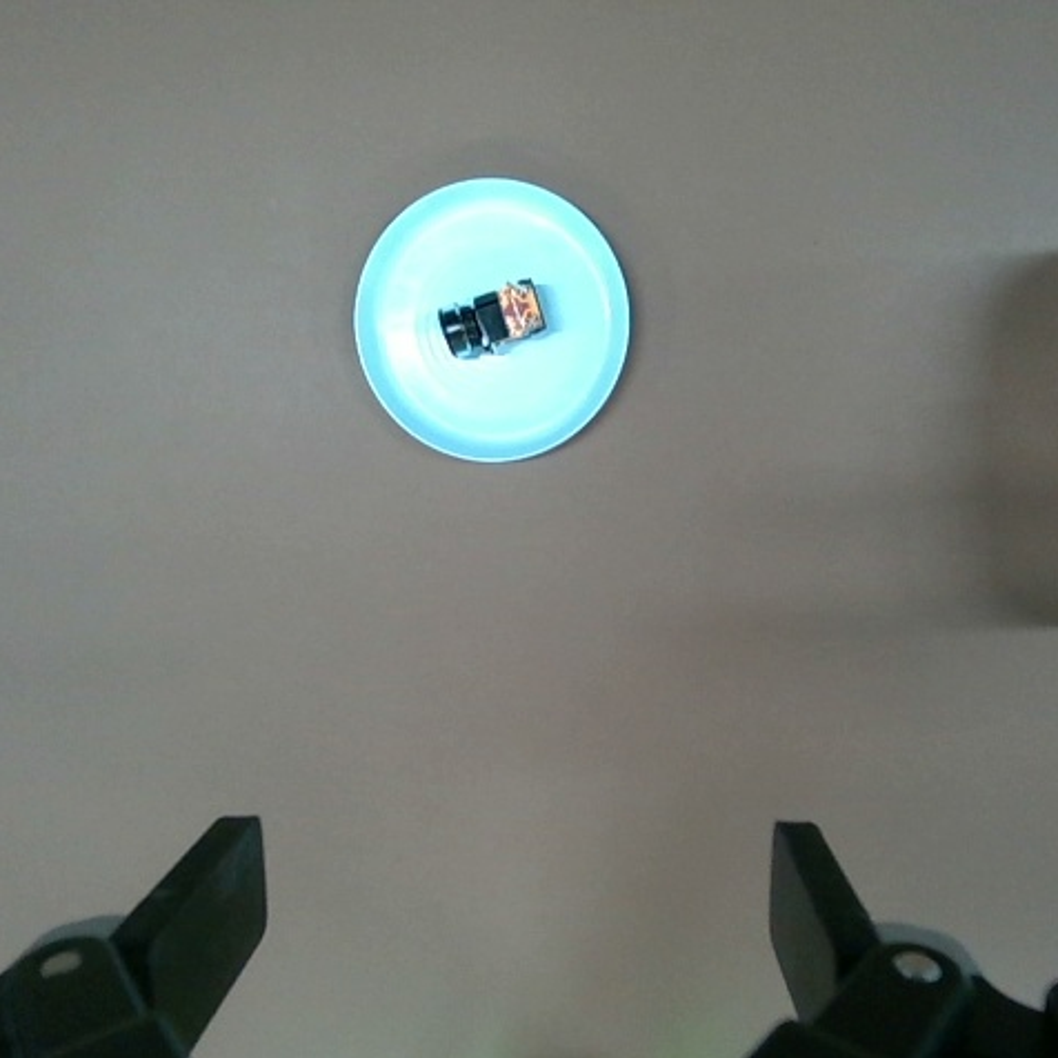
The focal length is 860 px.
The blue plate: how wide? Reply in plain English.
Probably around 19 centimetres.
